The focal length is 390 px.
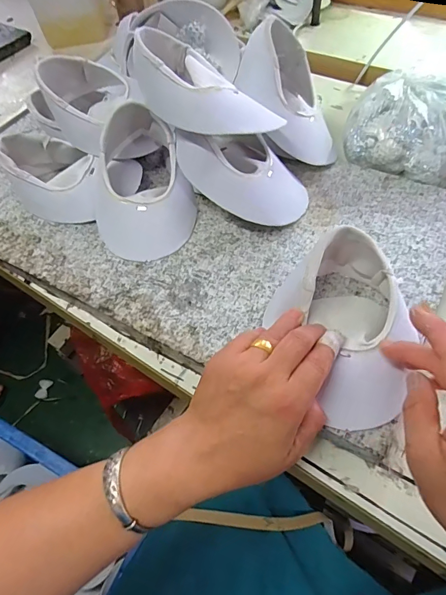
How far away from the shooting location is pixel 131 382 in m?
0.90

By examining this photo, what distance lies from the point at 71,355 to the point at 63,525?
0.91 metres

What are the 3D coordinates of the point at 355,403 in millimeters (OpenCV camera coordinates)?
(100, 80, 295)

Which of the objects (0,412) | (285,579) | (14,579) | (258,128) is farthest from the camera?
(0,412)

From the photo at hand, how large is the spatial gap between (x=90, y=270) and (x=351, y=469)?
29.8cm

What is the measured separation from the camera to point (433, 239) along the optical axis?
1.249 feet

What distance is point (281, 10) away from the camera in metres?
0.68

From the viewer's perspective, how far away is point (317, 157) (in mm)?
438

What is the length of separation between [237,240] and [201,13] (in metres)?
0.25

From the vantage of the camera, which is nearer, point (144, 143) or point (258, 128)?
point (258, 128)

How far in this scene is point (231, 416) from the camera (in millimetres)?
269

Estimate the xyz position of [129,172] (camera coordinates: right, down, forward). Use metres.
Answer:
(-0.106, -0.141, 0.440)

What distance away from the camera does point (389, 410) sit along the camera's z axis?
0.29 metres

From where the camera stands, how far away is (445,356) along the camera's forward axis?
231 mm

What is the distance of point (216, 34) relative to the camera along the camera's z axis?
434 mm

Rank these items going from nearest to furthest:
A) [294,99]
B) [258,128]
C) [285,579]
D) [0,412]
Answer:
[258,128] → [285,579] → [294,99] → [0,412]

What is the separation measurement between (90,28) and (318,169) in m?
0.54

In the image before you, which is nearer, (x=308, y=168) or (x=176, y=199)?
(x=176, y=199)

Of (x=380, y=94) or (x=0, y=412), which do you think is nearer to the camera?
(x=380, y=94)

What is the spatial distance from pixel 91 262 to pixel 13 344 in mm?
1106

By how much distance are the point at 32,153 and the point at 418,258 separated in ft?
1.45

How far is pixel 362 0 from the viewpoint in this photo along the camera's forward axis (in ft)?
2.33

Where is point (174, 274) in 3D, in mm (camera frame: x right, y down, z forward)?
(-48, -23, 383)
